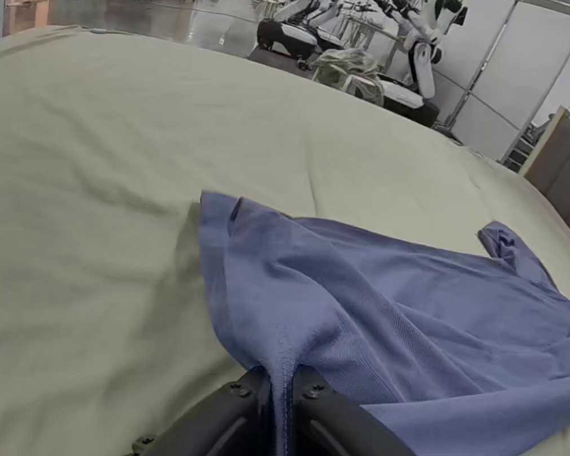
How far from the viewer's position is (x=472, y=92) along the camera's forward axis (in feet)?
9.747

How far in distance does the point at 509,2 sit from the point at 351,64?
9.362ft

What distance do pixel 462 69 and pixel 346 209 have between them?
386.5 cm

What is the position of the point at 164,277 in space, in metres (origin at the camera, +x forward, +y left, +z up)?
(0.243, 0.096, -0.039)

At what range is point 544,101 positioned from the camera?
223.7 centimetres

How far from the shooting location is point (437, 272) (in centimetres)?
31.8

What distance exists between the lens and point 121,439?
0.475 ft

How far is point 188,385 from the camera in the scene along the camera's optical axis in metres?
0.187

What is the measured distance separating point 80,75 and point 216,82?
0.286m

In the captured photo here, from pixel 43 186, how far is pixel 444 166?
81.7 cm

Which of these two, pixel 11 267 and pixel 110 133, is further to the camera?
pixel 110 133

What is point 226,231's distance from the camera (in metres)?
0.272

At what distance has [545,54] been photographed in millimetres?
1974

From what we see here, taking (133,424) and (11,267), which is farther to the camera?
(11,267)

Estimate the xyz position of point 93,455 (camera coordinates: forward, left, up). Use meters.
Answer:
(0.131, 0.109, -0.129)

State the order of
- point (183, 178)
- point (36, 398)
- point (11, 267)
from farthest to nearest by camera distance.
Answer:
point (183, 178)
point (11, 267)
point (36, 398)

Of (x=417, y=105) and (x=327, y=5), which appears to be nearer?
(x=417, y=105)

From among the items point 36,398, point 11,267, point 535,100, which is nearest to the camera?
point 36,398

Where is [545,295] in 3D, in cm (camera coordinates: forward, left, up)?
(37.5, -39.2, -10.1)

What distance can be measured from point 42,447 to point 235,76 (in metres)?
0.779

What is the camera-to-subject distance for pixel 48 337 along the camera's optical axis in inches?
6.69

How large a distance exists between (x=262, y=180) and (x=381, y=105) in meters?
1.380

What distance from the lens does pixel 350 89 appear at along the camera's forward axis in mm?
1436
